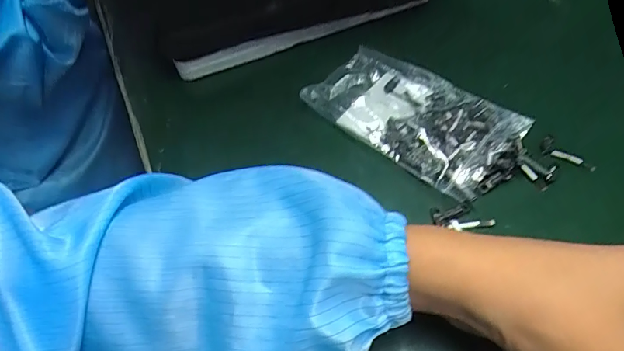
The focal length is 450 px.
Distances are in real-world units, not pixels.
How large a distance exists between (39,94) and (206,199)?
41.6 centimetres

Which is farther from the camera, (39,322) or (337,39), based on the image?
(337,39)

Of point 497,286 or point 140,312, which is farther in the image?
point 140,312

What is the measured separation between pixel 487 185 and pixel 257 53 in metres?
0.223

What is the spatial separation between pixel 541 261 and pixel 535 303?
0.022 meters

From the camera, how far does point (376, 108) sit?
0.336 metres

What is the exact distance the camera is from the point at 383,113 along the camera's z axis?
33.4 cm

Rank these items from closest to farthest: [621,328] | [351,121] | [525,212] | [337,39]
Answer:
1. [621,328]
2. [525,212]
3. [351,121]
4. [337,39]

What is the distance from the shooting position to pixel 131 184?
0.248m

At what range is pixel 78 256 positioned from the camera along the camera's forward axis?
0.707ft

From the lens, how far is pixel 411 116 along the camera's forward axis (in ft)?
1.105

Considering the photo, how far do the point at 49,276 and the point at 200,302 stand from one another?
7.3 centimetres

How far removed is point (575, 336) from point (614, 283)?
0.098ft

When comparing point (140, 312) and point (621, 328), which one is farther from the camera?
point (140, 312)

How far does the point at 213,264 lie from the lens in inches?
8.33

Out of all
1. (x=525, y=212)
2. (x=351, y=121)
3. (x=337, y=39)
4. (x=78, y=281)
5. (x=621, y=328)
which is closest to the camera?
(x=621, y=328)

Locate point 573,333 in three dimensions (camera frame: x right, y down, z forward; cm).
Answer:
(10.2, 6.1, 17.4)

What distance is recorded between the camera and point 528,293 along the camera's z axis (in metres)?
0.183

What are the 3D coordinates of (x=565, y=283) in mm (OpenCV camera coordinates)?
(105, 44, 185)

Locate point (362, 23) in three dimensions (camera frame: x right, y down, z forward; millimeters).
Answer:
(48, -144, 423)

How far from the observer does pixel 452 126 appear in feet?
1.049

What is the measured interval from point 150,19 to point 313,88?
0.581 ft

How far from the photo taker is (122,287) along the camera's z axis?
8.60 inches
